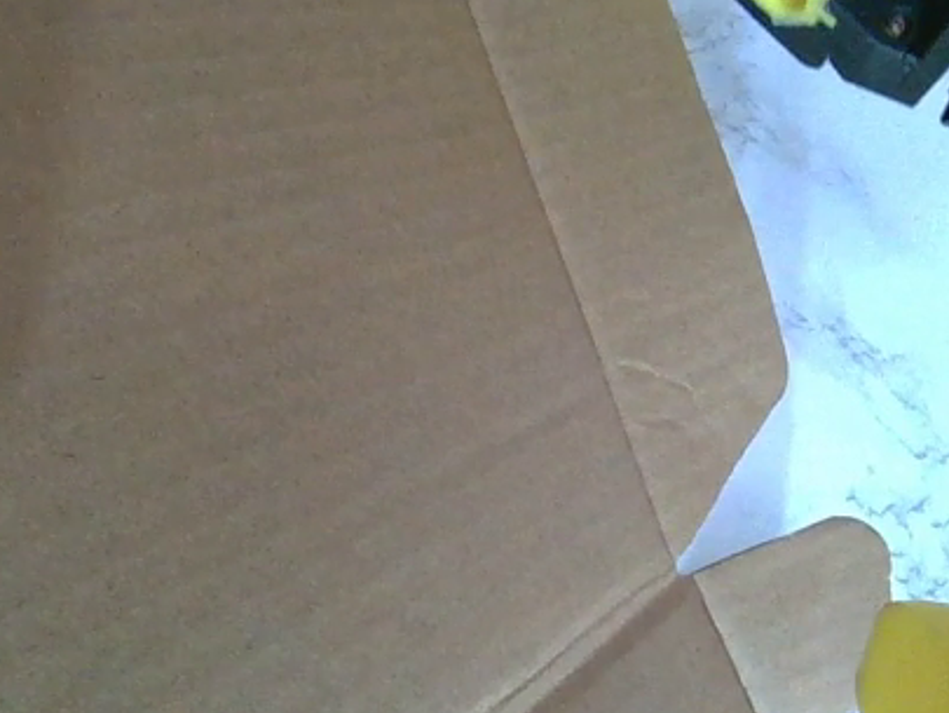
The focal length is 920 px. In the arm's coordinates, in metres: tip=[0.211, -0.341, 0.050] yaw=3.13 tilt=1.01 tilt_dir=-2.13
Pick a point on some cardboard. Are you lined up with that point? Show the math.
Cardboard: at (212, 268)
Where the gripper would land if lowered straight down: (216, 640)
Error right in the picture ≈ -0.006 m
Error up in the picture ≈ 0.053 m
Picture right, in the arm's axes = (cos(yaw), sin(yaw)) = (cos(3.13), sin(3.13)) = (-1.000, 0.012)
Picture up, in the arm's axes = (-sin(yaw), cos(yaw)) = (-0.012, -1.000)
Move = error right × picture right + error up × picture up = -0.006 × (-1.000, 0.012) + 0.053 × (-0.012, -1.000) = (0.005, -0.053) m
Goal = tip + move = (0.211, -0.341) + (0.005, -0.053) = (0.216, -0.394) m
Distance to move = √(0.005² + (-0.053)²) = 0.053 m
Lined up (within 0.02 m)? 0.053 ≥ 0.02, so no
